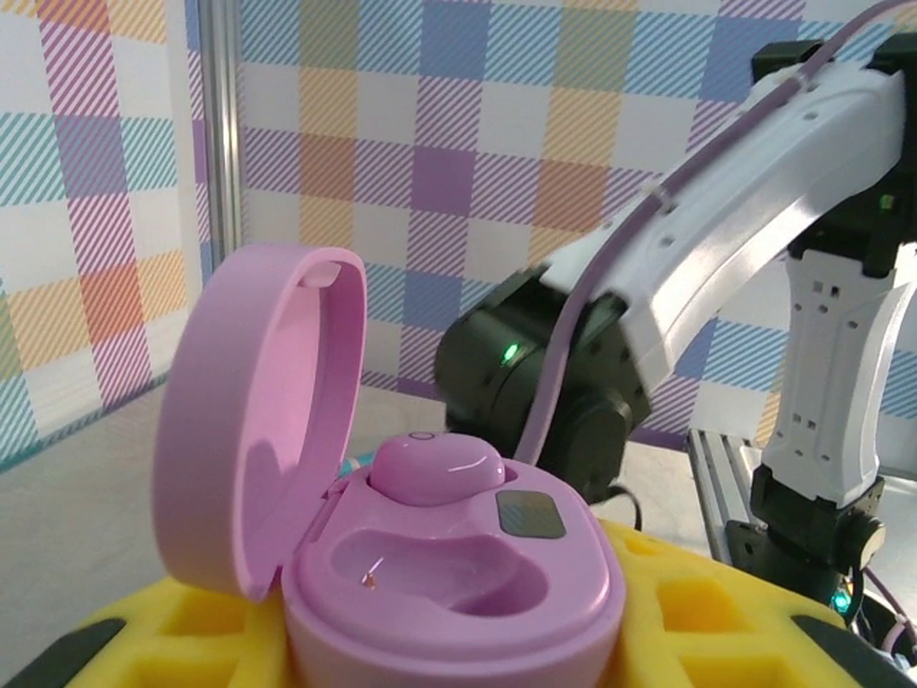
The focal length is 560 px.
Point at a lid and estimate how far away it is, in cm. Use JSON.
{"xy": [218, 522], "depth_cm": 5.4}
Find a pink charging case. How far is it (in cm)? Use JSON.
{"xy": [447, 565], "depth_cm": 6.7}
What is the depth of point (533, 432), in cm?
19.7
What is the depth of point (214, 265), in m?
0.88
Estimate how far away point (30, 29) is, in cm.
55.2
